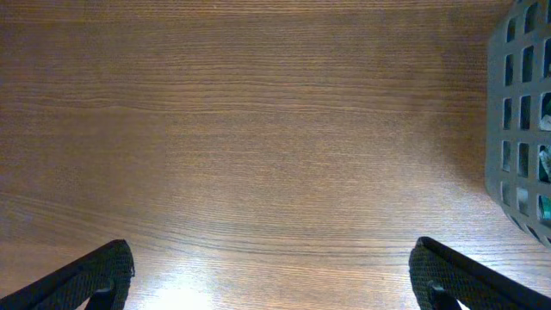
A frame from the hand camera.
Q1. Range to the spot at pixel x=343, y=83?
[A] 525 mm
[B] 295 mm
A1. B

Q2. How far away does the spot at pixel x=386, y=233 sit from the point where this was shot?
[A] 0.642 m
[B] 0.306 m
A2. B

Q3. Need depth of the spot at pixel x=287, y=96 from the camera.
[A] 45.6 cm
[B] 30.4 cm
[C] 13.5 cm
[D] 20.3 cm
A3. B

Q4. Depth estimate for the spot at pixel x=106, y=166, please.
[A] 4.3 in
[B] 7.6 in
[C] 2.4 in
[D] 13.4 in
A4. D

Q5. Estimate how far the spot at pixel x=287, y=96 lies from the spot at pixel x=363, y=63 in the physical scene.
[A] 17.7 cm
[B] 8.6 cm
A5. B

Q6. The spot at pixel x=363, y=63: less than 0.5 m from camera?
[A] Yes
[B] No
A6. A

